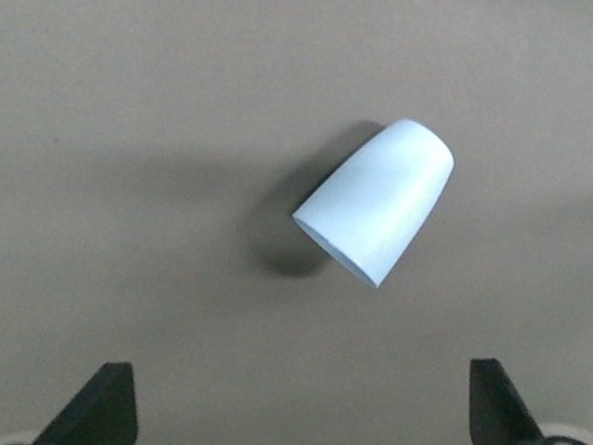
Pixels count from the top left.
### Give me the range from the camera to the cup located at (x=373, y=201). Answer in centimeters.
~37.1 cm.

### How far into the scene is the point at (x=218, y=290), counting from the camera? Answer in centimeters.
~41.9 cm.

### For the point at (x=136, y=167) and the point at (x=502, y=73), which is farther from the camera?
The point at (x=502, y=73).

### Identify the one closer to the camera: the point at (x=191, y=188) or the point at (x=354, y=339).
The point at (x=191, y=188).

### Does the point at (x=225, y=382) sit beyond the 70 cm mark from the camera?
No.

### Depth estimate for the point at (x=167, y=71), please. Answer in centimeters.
~36.2 cm.

